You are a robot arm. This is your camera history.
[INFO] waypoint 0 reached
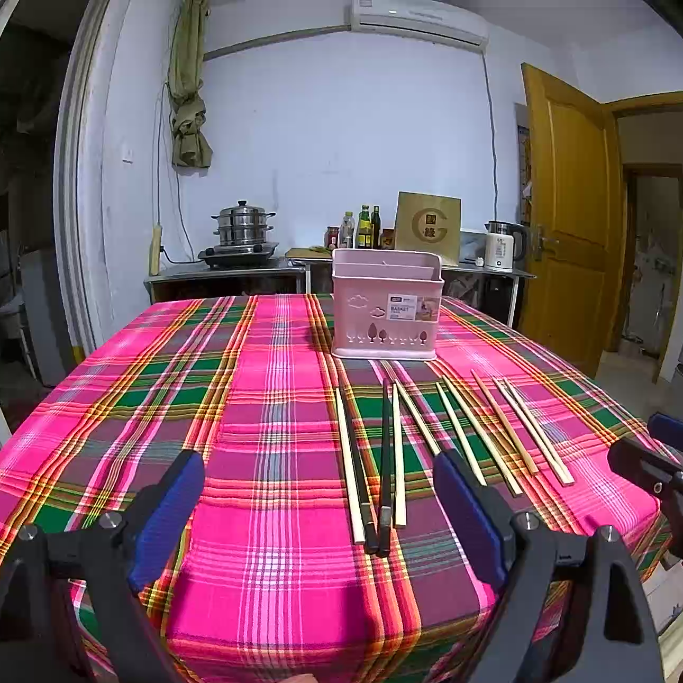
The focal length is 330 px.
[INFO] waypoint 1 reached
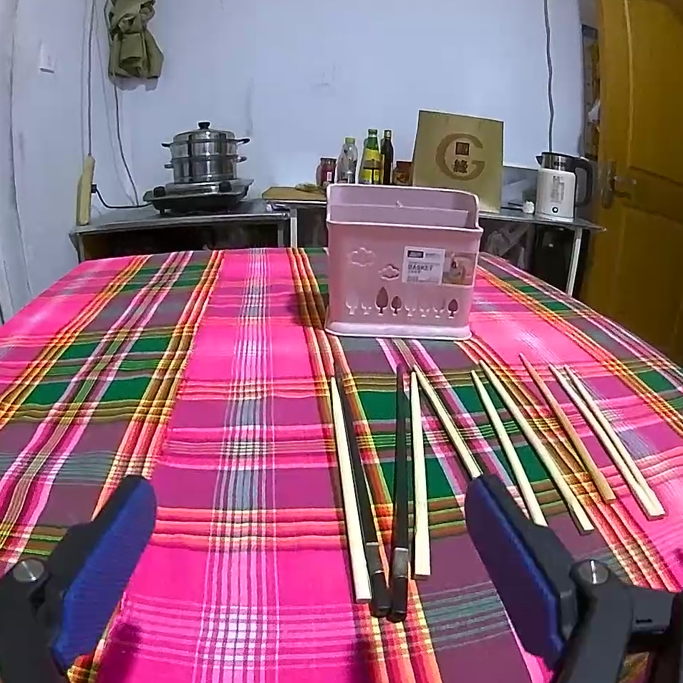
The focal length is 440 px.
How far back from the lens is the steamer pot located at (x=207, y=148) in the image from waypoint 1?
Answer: Close to 133 cm.
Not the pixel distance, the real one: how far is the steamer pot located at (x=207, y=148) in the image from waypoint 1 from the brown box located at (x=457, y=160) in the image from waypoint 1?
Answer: ~81 cm
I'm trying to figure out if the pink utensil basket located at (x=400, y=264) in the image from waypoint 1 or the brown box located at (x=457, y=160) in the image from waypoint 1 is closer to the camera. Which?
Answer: The pink utensil basket, it seems.
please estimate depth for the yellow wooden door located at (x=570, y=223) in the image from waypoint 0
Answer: About 122 cm from the camera.
